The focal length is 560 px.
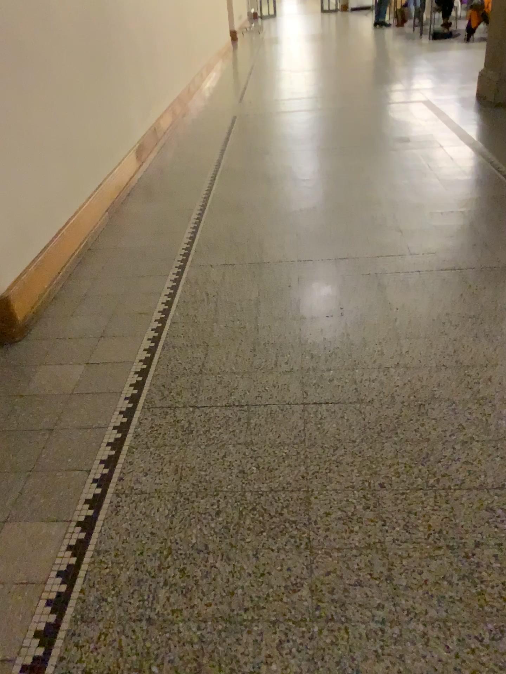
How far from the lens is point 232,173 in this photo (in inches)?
171

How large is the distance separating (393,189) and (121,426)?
262cm

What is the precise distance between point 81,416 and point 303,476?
0.85 metres

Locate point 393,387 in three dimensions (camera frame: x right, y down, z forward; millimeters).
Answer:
(512, 209, 2025)

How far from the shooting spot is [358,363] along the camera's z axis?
2162 mm

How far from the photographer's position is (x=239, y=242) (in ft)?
10.6

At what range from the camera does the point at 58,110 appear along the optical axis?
3090mm

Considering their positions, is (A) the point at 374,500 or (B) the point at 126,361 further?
(B) the point at 126,361

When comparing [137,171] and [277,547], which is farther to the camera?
[137,171]

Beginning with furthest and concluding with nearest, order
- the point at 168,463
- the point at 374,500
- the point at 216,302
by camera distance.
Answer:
1. the point at 216,302
2. the point at 168,463
3. the point at 374,500

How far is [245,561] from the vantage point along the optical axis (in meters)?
1.47

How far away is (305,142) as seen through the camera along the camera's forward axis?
194 inches

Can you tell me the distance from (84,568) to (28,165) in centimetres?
199

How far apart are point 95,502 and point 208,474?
0.35 meters

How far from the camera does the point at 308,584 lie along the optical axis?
4.59 feet

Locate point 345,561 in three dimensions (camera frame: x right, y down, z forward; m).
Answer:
(0.24, 0.60, 1.45)

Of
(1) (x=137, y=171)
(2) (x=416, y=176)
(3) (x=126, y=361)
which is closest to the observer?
(3) (x=126, y=361)

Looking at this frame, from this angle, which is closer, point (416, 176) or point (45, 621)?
point (45, 621)

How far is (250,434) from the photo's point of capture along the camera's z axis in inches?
74.3

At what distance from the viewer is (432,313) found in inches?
95.1

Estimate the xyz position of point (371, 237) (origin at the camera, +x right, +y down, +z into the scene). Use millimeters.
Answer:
(678, -525, 3152)

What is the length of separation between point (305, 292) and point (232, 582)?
1542 millimetres

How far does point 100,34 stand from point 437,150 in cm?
268
